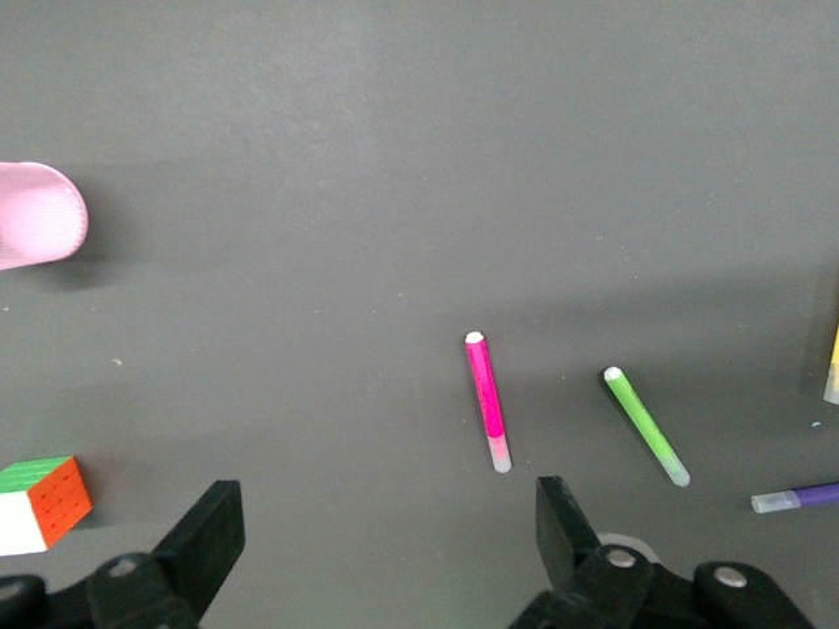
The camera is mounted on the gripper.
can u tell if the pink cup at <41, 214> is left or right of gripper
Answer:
Left.
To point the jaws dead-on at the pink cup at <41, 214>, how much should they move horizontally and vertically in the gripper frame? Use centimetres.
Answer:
Left: 27.5 centimetres, then up: 12.2 centimetres.
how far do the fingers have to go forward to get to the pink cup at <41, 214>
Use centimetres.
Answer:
About 22.2 centimetres.
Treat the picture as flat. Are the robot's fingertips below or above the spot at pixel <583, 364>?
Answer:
Below.
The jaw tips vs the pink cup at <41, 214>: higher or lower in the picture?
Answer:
Lower.
